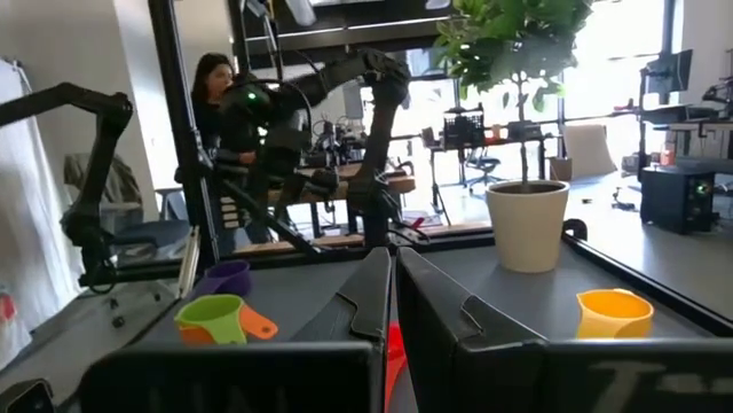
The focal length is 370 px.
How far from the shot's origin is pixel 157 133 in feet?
11.58

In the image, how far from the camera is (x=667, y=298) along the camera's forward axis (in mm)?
494

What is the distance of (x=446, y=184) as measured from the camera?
13.623 ft

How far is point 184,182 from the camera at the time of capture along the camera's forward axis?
80.1cm

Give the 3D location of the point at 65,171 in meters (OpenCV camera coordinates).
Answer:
(-2.482, -0.281, 3.054)

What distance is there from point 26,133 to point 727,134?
5.69 meters

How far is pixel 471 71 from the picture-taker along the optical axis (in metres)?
0.61

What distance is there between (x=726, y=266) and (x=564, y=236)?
255.7 centimetres

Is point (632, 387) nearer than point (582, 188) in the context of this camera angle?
Yes

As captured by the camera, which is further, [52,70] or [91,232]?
[52,70]

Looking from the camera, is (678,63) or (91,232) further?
(678,63)

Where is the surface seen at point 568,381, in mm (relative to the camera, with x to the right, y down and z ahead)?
(20, 17, 35)

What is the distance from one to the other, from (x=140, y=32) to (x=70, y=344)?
270.9 cm

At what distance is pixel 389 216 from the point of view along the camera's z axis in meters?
0.79

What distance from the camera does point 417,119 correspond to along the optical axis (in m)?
4.07

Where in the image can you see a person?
(218, 93)

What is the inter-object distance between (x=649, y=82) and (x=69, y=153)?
528.1cm

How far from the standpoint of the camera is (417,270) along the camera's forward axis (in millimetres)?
88
